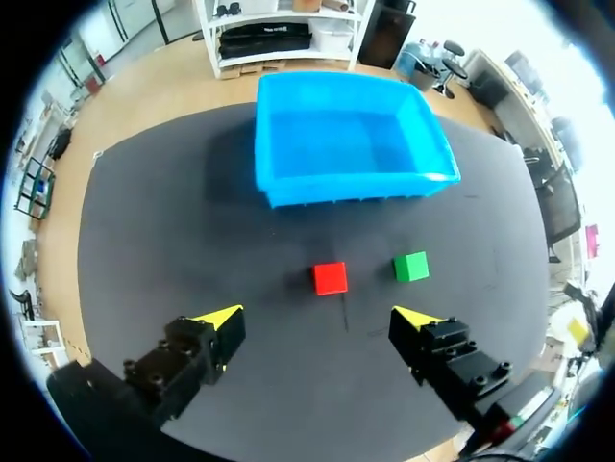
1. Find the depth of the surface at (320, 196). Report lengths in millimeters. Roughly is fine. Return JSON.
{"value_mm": 214}
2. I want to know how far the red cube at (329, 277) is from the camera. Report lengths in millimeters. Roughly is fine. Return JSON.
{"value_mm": 194}
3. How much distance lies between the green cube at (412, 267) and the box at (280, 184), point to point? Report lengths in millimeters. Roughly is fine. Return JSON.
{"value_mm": 163}
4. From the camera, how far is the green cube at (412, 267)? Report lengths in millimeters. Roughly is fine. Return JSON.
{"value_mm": 205}
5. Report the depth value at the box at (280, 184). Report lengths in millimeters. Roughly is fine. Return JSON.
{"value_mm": 164}
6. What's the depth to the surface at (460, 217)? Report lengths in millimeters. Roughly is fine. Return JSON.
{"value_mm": 261}
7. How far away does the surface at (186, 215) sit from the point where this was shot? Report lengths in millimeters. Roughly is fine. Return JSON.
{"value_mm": 215}
